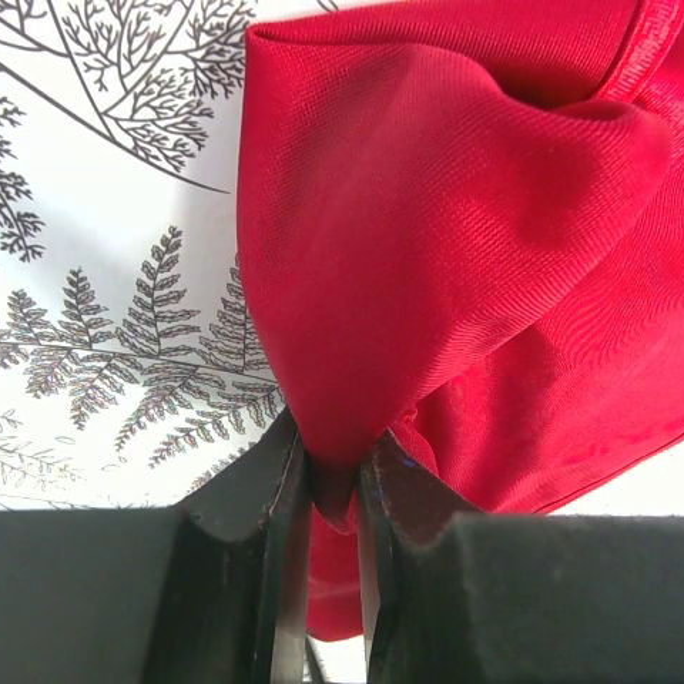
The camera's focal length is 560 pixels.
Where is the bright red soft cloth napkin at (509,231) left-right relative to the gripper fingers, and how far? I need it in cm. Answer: Maybe 3.3cm to the right.
